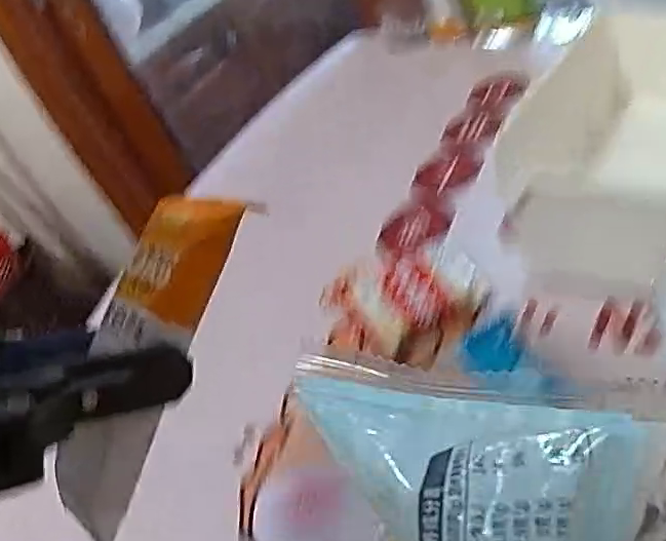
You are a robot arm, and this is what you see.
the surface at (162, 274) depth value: 18.2cm
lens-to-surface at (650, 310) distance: 31.6cm
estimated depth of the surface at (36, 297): 134.5cm
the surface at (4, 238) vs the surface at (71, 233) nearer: the surface at (4, 238)
